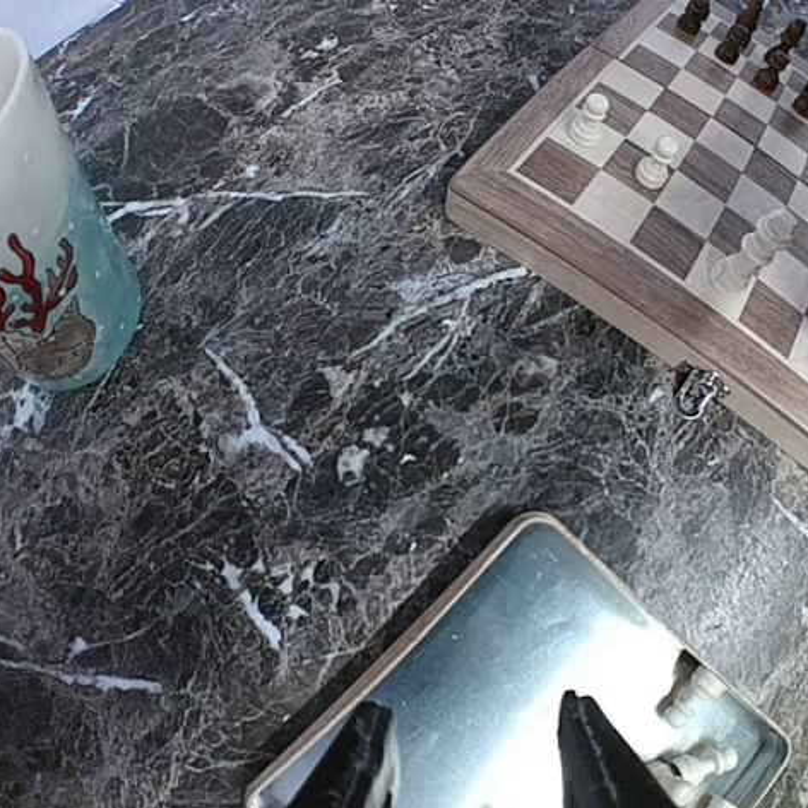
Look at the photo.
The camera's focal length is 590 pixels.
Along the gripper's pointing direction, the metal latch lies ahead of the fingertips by one hundred seventy-five millimetres.
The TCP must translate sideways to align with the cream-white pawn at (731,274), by one hundred fifteen millimetres right.
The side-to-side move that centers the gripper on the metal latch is one hundred two millimetres right.
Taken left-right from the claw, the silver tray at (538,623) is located twenty-six millimetres right.
